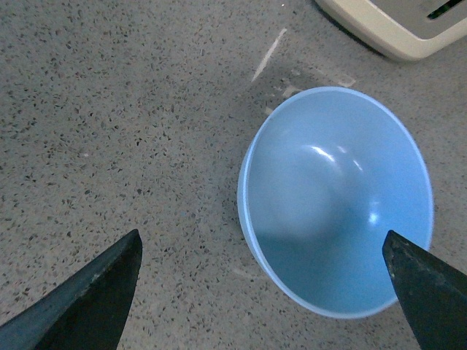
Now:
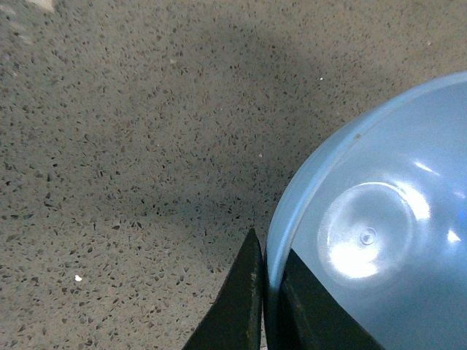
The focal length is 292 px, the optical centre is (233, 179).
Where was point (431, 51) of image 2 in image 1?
out of view
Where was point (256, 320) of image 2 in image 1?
on the gripper
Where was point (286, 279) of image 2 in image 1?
on the gripper
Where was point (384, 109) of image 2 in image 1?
moved
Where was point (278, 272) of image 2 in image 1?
on the gripper
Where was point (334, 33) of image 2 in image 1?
out of view
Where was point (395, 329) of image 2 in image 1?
out of view
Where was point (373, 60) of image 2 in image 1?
out of view
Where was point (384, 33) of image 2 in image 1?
out of view
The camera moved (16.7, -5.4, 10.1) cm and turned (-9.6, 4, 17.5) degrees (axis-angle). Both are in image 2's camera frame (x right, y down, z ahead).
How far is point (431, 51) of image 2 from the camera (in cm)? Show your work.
In image 1: out of view, so can't triangulate
Estimated depth ≈ 26.7 cm
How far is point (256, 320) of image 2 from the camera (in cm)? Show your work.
In image 1: it moves with the camera, so can't triangulate
Estimated depth ≈ 6.3 cm
